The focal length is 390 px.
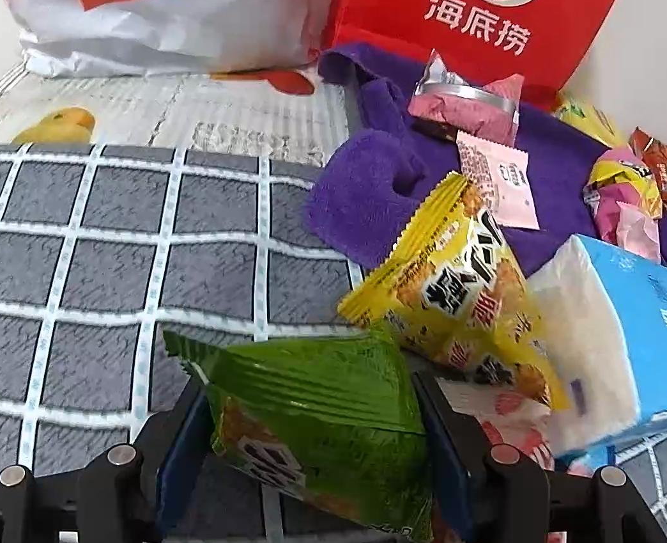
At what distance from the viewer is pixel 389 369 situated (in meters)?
0.102

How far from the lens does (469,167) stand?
231mm

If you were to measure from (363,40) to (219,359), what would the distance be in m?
0.289

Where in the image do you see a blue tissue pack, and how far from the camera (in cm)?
(638, 332), 11.8 cm

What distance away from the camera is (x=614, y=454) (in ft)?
0.486

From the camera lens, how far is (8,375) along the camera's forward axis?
0.331 feet

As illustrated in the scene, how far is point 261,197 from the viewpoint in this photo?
0.588 feet

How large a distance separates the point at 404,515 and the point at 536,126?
356 mm

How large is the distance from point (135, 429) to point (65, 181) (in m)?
0.119

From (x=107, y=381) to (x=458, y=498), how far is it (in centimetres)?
11.3

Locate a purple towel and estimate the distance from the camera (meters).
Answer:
(370, 190), 0.157 meters

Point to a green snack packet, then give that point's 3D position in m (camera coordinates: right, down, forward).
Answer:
(319, 428), at (-0.003, 0.035, 0.084)

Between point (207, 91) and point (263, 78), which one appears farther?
point (263, 78)

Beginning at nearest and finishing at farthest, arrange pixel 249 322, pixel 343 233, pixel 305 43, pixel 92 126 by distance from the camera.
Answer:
pixel 249 322 → pixel 343 233 → pixel 92 126 → pixel 305 43

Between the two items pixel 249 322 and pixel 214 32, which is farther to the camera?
pixel 214 32

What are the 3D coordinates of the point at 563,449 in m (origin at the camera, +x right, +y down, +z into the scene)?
(0.096, 0.072, 0.130)

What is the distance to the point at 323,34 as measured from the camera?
0.314 metres

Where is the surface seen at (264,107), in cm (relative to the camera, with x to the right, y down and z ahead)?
(-4.5, -11.1, 24.8)

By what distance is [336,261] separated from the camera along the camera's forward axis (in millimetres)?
175

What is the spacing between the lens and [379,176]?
15.9cm

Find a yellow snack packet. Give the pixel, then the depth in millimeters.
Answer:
(453, 281), 129 millimeters
